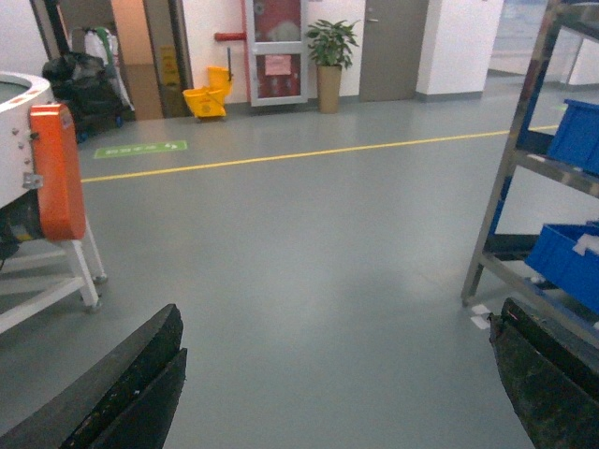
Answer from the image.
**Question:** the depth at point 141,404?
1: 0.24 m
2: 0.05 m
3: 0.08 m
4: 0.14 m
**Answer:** 3

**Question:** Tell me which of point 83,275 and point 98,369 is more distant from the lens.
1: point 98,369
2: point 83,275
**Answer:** 2

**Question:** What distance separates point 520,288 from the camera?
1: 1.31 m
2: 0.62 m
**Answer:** 1

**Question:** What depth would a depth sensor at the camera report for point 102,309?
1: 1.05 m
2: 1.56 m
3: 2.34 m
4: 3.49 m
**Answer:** 2

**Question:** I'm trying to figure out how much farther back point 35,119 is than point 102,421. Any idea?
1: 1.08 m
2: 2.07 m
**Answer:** 1

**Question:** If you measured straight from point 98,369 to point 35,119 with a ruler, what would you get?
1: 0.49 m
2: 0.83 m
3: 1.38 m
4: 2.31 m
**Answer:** 3

